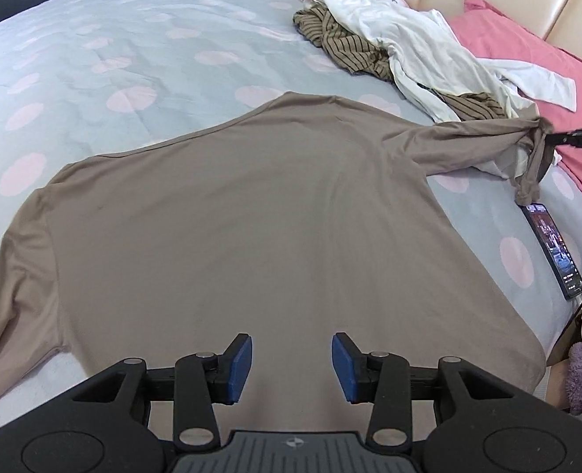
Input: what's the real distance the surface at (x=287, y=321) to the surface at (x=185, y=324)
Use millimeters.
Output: 80
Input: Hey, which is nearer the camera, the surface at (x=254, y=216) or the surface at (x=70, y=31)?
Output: surface at (x=254, y=216)
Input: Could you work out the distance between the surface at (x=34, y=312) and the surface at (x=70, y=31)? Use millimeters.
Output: 748
